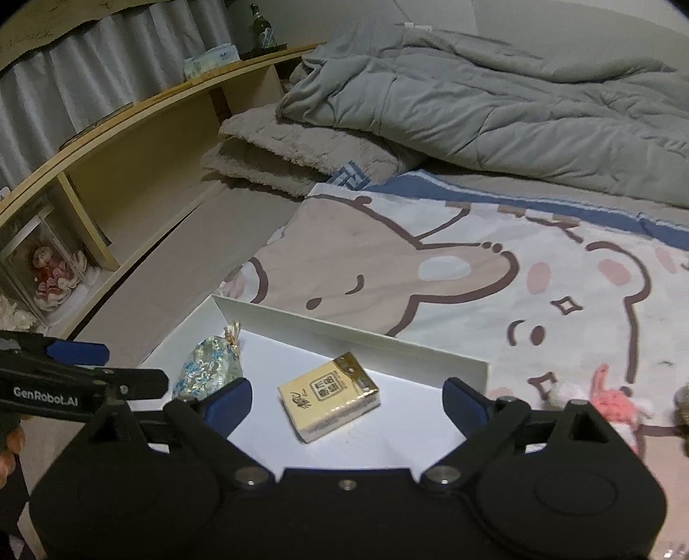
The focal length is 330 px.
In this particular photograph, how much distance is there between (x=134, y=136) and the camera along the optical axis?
2.404 feet

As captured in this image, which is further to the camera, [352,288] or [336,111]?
[336,111]

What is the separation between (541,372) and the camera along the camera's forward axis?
0.242 metres

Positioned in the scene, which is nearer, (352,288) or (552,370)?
(552,370)

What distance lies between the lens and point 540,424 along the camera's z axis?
0.072 m

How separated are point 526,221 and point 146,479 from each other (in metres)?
0.454

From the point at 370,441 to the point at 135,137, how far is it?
963 mm

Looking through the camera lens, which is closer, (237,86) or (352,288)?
(352,288)

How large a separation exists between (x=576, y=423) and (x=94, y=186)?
3.205 ft

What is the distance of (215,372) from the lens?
29.7 centimetres

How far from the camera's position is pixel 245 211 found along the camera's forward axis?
0.657 m

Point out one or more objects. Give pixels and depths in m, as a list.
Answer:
- wooden headboard shelf [123,140]: 0.704 m
- tissue pack [329,395]: 0.255 m
- pink knitted toy [615,398]: 0.163 m
- pouch [207,373]: 0.300 m

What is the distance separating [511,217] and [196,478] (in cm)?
44.6

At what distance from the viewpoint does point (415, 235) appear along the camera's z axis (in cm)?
44.2

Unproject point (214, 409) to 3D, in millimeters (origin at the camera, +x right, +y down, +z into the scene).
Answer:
(-44, 43, 98)

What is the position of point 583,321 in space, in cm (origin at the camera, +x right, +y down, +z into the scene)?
(24.0, 3.7, 26.3)

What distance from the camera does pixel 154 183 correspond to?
81.9cm

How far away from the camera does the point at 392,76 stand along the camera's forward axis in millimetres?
569
